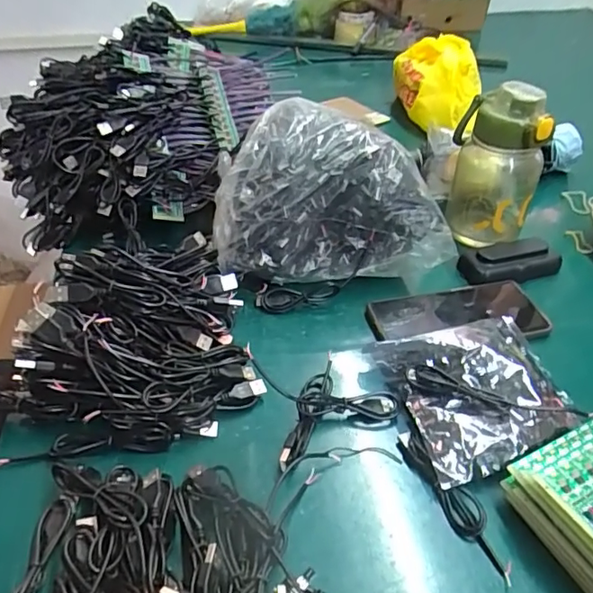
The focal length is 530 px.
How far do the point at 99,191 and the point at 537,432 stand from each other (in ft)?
1.546

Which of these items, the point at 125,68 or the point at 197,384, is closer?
the point at 197,384

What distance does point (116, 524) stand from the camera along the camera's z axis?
0.314 metres

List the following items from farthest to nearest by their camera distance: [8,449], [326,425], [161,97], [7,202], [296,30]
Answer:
[7,202] → [296,30] → [161,97] → [326,425] → [8,449]

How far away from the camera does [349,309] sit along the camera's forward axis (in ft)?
1.764

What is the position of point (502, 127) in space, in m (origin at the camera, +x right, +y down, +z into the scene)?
(0.207, -0.170, 0.527)

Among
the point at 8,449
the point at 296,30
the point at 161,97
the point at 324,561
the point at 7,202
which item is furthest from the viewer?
the point at 7,202

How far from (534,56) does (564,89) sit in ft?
0.565

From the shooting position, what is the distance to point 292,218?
1.643ft

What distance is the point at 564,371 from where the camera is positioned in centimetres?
47.9

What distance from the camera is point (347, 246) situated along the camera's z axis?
52.5cm

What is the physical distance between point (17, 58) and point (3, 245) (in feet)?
1.853

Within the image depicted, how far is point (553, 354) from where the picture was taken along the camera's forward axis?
495 mm

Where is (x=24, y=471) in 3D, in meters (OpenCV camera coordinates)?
(-0.188, 0.121, 0.368)

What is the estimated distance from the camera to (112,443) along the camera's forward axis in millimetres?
382

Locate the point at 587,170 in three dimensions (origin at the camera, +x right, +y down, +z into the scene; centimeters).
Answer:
(88.9, -38.6, 160.2)

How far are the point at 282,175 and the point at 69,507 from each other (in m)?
0.316

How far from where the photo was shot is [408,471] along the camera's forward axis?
387mm

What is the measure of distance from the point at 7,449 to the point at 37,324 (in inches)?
3.53

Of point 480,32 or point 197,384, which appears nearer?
point 197,384

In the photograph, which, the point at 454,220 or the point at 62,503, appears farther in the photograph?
the point at 454,220

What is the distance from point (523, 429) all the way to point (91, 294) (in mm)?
338

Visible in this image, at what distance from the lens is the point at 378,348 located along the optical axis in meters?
0.457
